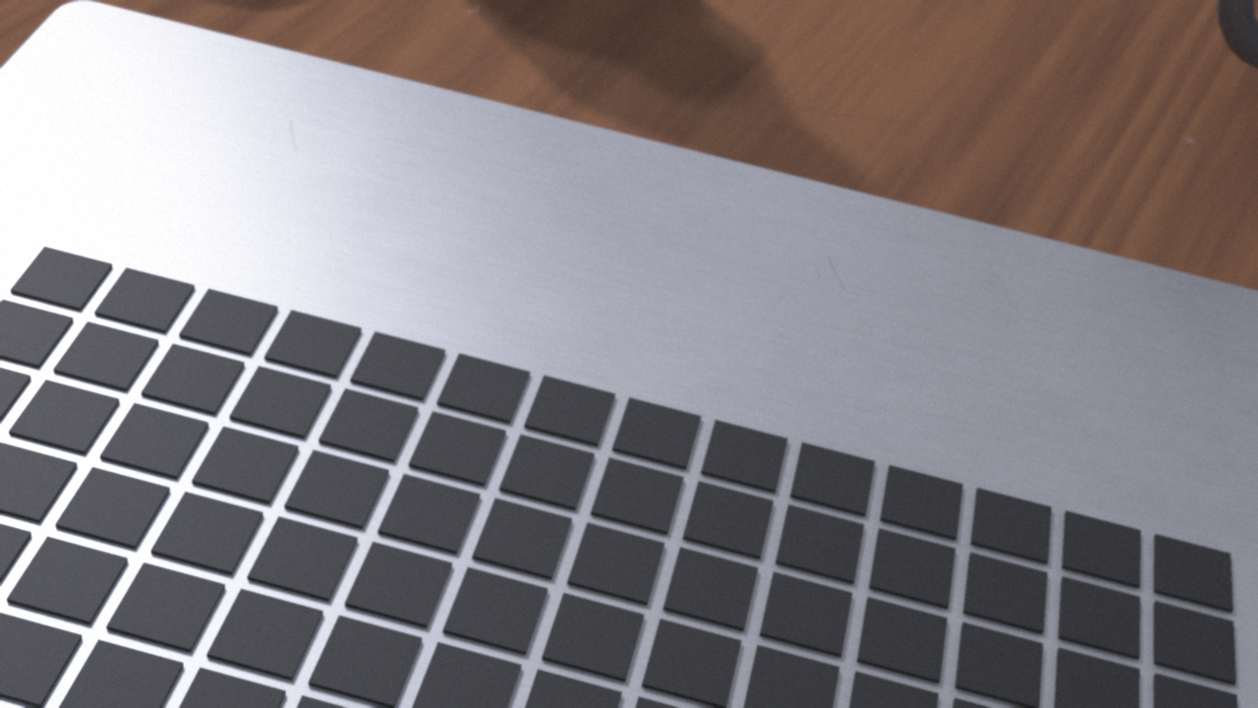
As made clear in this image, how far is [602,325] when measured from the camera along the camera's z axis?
0.398m

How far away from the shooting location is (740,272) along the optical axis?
418mm

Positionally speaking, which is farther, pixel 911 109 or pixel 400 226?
pixel 911 109

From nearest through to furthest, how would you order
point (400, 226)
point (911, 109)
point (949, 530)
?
point (949, 530) → point (400, 226) → point (911, 109)

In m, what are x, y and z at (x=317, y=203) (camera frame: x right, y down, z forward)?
(-0.073, -0.035, 0.416)

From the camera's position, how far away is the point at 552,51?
49.9cm

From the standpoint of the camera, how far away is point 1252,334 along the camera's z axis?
0.428 meters

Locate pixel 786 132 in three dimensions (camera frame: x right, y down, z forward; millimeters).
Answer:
(43, -61, 485)

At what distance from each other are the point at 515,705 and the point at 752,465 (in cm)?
8.0

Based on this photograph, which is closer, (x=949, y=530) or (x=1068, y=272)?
(x=949, y=530)

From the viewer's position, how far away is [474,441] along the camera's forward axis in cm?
36.4

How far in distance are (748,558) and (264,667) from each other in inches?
3.81

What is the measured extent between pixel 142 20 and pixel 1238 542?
11.70 inches

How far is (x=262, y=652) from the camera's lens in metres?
0.318

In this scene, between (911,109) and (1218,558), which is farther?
(911,109)

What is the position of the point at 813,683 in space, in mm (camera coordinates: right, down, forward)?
(34, 61, 330)

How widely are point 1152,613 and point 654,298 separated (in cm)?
12.9

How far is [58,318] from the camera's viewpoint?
37.4 centimetres

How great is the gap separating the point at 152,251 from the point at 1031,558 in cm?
20.1

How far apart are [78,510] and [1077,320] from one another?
231mm

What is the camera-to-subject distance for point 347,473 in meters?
0.353

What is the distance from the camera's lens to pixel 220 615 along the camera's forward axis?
324 millimetres

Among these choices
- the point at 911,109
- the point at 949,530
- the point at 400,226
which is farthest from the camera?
the point at 911,109
